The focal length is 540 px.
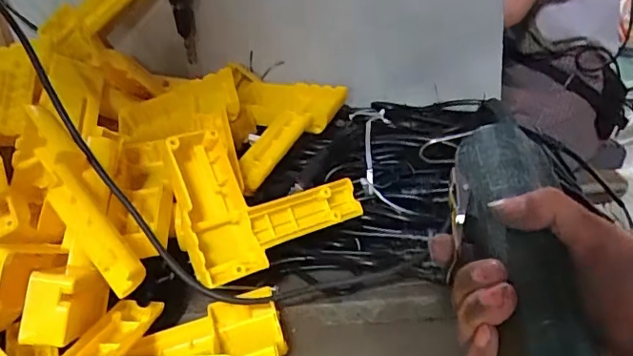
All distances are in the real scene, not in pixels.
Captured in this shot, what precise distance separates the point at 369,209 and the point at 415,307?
10.7 centimetres

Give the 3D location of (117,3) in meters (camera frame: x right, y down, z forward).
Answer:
(-0.214, -0.188, 0.580)

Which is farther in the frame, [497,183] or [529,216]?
[497,183]

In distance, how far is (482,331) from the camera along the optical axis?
23.2 cm

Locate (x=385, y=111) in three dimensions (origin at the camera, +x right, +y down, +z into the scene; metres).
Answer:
(0.071, -0.068, 0.551)

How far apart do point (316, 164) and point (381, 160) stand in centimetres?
6.4

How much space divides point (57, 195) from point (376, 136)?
0.28 metres

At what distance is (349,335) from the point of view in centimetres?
38.1

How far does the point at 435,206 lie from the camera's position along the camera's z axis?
0.47 m

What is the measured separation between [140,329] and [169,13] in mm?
353

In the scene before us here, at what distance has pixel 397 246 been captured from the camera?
45.3 cm

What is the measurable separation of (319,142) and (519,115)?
2.097 feet

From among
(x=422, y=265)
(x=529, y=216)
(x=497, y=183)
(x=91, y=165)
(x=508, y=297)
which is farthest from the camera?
(x=422, y=265)

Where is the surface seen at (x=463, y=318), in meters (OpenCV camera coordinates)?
(0.065, 0.062, 0.239)

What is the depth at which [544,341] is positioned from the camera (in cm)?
21.3

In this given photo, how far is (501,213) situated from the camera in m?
0.25

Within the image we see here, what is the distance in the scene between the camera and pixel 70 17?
0.58 meters

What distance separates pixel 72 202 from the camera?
0.37 meters

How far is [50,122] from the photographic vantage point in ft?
1.23

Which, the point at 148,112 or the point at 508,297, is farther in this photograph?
the point at 148,112

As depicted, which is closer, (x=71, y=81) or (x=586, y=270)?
(x=586, y=270)

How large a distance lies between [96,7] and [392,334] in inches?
18.51

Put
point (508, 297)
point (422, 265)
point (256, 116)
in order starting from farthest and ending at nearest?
point (256, 116), point (422, 265), point (508, 297)
